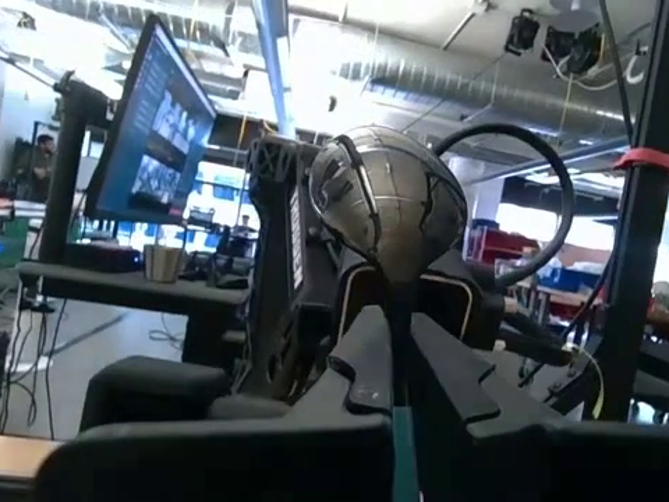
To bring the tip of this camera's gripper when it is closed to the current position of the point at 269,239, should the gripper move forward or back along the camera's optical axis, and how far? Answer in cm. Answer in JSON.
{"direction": "forward", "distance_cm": 31.9}

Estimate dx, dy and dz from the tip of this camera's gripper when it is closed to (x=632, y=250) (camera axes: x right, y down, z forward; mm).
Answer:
(286, -21, 329)

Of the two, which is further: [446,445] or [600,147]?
[600,147]

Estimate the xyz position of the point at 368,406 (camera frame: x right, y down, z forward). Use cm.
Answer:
(0.5, 2.1, 6.1)

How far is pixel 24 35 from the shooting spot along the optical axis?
14.092 feet

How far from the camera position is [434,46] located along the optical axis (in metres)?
3.933

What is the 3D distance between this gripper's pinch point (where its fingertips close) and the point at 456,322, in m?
0.064

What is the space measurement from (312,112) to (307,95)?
20.1cm

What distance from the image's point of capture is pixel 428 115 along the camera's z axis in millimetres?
4650

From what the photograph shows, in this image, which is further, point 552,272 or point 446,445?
point 552,272

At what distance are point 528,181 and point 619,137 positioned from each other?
3.319 ft

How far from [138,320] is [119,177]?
3520 millimetres

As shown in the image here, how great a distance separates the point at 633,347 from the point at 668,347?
143.42 inches

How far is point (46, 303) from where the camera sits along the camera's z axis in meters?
1.005

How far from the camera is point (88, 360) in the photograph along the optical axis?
303.4cm

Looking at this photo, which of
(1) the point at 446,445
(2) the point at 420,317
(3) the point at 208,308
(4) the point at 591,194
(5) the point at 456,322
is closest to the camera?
(1) the point at 446,445

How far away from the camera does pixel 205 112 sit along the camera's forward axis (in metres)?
1.396

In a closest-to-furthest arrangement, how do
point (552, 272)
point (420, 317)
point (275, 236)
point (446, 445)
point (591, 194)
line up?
point (446, 445)
point (420, 317)
point (275, 236)
point (552, 272)
point (591, 194)

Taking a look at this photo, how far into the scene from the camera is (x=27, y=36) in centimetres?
430.8

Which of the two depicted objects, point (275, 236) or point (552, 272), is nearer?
point (275, 236)

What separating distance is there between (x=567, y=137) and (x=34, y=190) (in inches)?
196.81

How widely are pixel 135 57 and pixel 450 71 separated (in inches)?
141.77

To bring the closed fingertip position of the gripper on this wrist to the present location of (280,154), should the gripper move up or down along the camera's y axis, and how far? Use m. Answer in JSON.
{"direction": "up", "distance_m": 0.107}

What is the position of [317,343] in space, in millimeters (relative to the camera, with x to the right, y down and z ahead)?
(-10, 56, 273)

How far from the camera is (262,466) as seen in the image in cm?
3.6

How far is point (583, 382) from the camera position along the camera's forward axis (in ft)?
1.456

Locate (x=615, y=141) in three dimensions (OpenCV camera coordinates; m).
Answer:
(2.625, -1.022, 4.028)
